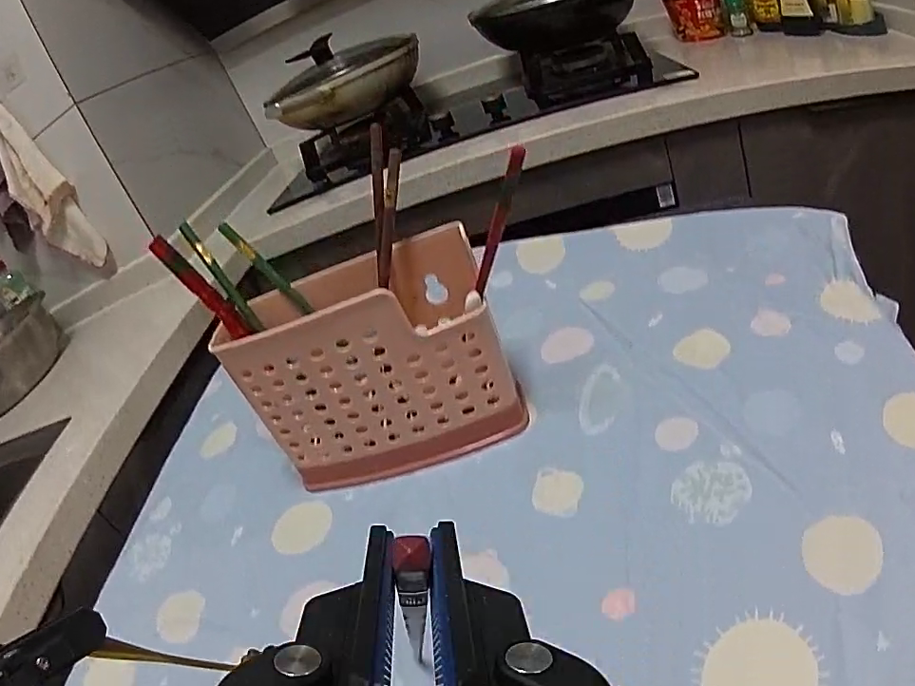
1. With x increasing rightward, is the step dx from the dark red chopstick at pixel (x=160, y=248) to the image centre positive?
Yes.
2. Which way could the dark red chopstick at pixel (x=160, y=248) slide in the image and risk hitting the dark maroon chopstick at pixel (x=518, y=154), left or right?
Right.
